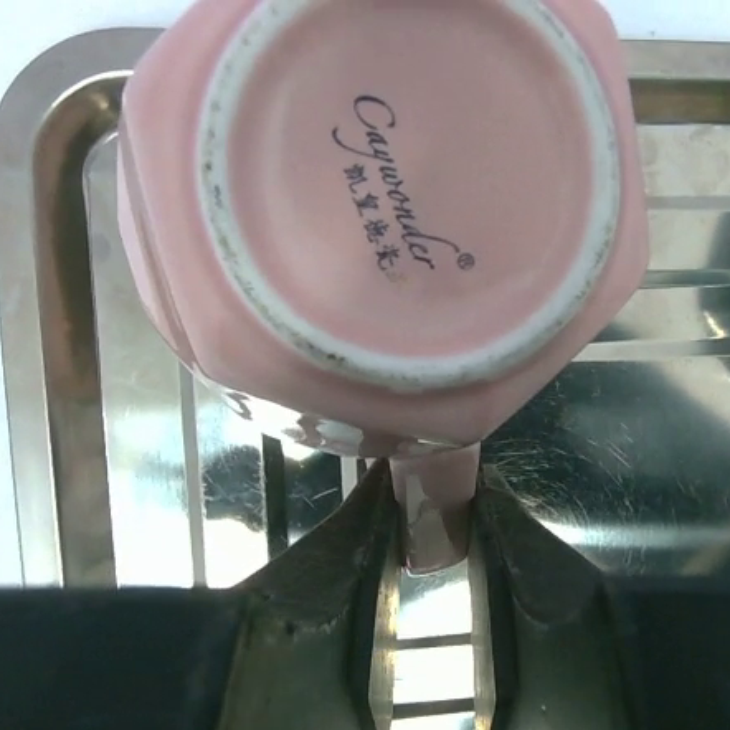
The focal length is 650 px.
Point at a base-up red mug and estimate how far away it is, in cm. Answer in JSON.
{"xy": [383, 222], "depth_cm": 8.8}
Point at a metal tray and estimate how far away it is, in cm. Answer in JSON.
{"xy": [714, 441], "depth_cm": 20.5}
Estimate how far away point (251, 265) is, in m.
0.08
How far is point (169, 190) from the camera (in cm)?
8.1
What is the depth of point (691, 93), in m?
0.20
